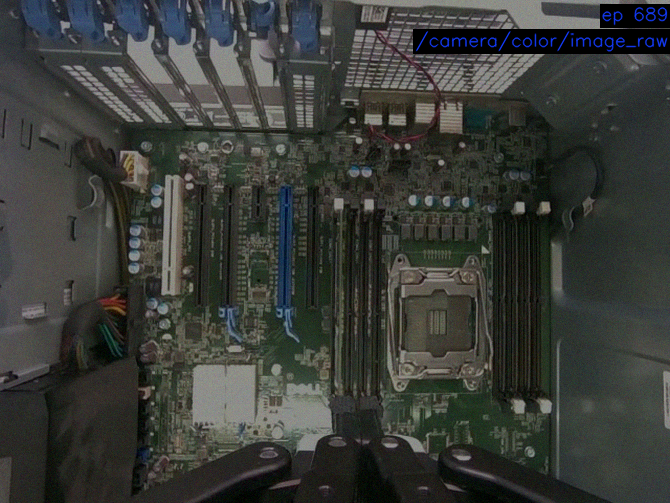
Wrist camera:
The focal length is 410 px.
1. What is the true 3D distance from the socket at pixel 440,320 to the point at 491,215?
9.2 centimeters
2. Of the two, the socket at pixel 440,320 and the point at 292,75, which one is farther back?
the socket at pixel 440,320
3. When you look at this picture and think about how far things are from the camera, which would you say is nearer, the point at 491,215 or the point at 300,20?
the point at 300,20
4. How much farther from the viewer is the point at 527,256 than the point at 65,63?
10.8 centimeters
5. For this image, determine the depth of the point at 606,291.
26.9 centimeters
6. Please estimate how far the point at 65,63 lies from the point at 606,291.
34.8 centimeters
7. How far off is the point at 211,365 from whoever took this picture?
30.6 centimeters
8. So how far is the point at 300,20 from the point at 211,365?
23.6 centimeters
